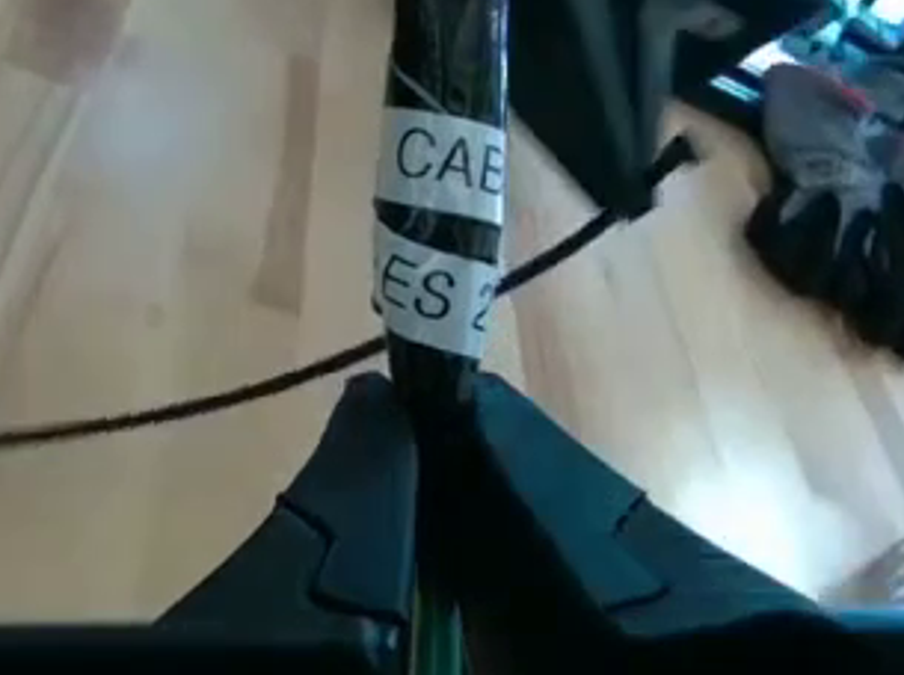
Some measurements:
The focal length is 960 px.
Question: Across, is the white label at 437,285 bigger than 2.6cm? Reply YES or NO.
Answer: NO

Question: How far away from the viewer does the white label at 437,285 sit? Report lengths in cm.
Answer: 9.2

